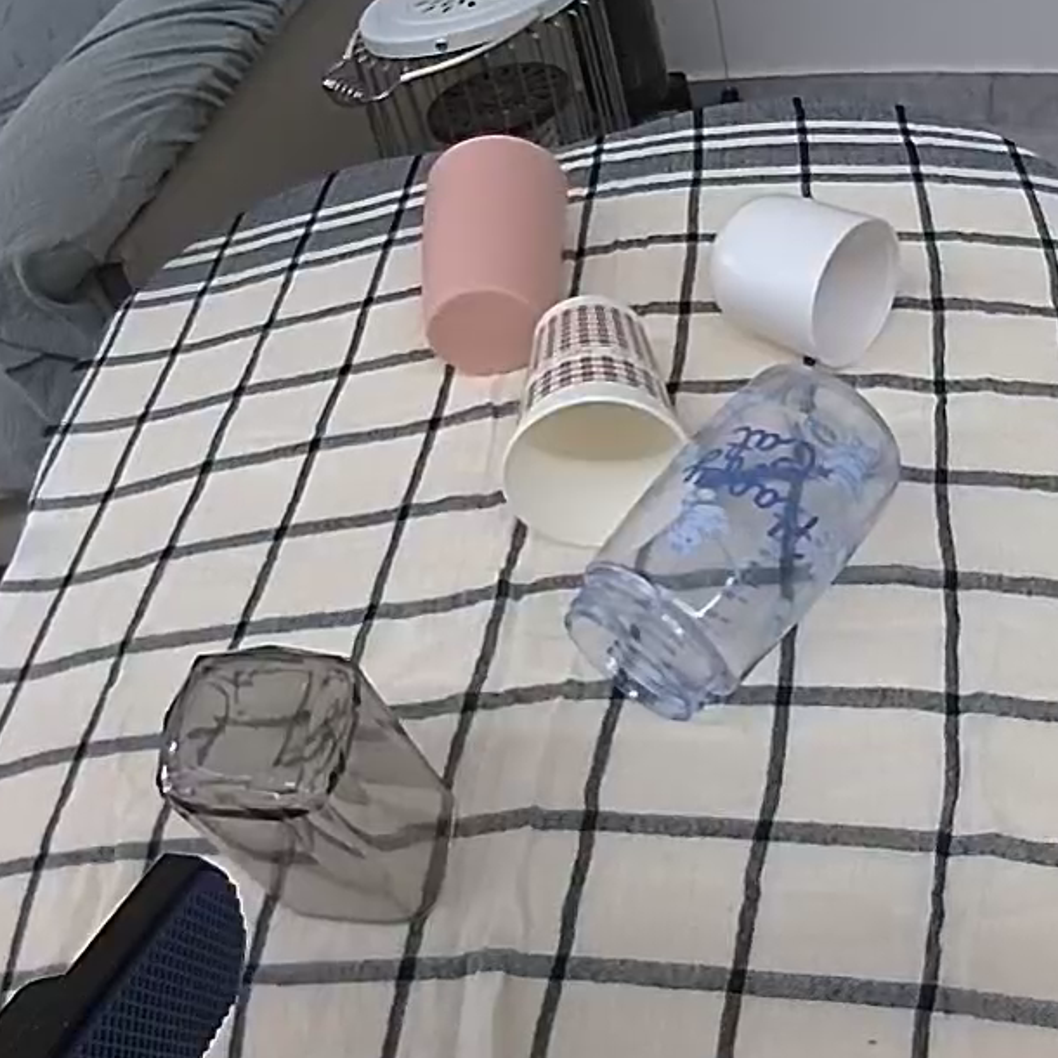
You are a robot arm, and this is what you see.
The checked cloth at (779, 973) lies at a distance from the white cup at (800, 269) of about 27 cm.
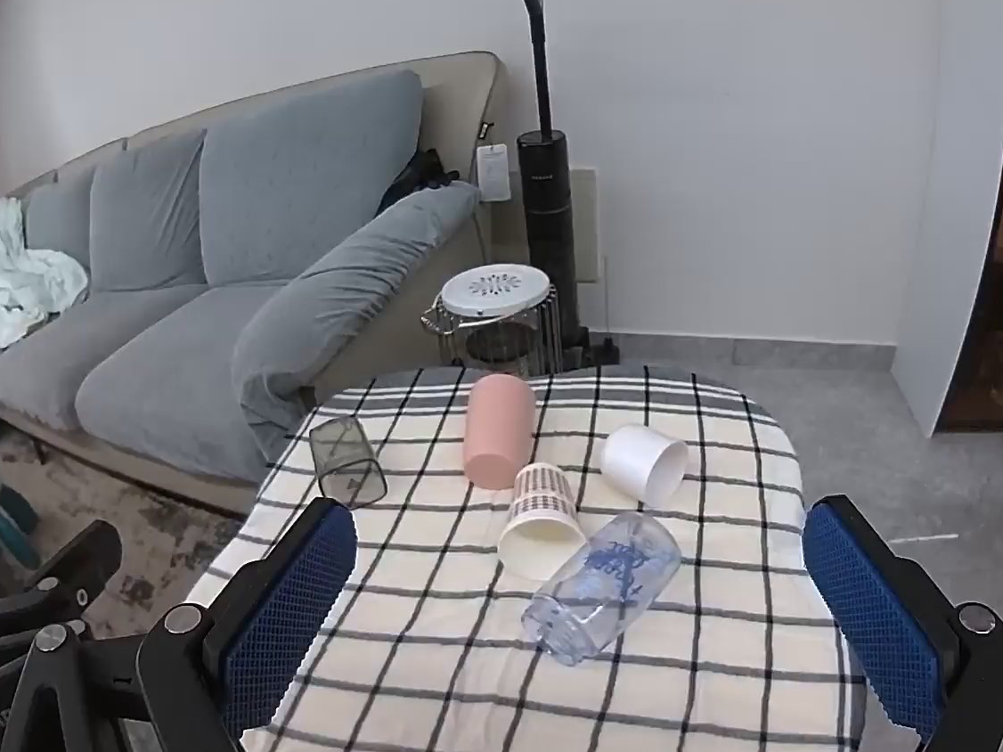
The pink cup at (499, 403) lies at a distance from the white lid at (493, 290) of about 35 cm.
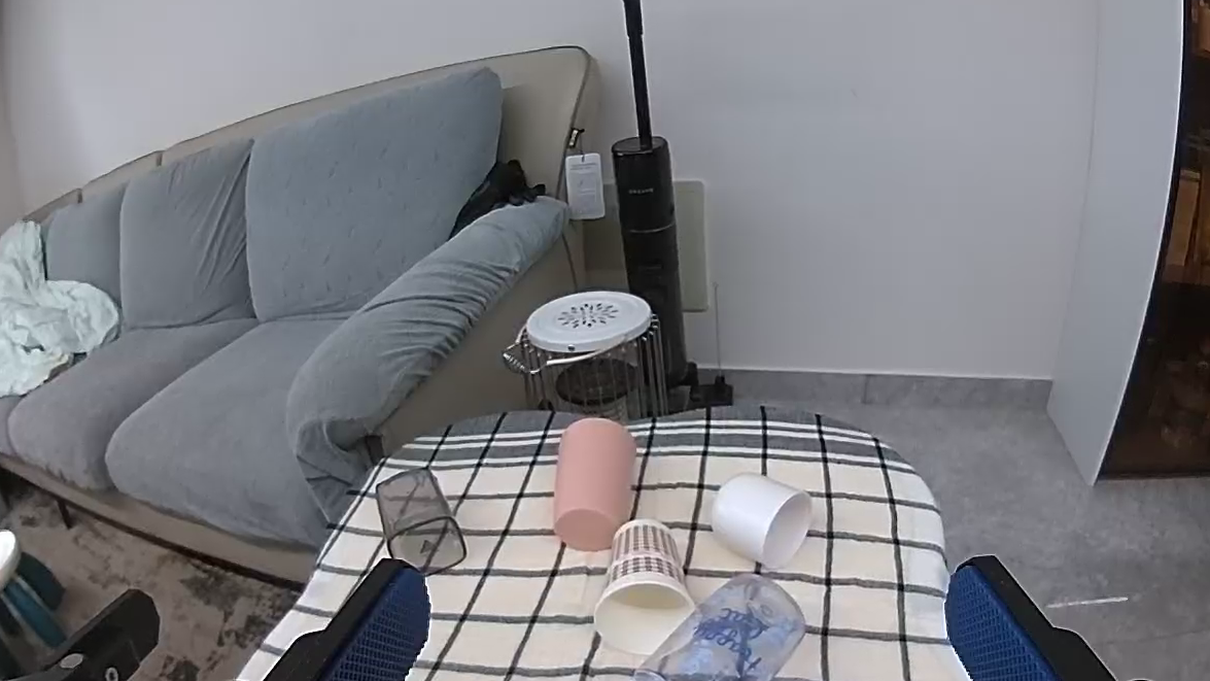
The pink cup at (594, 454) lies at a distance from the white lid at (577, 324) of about 35 cm.
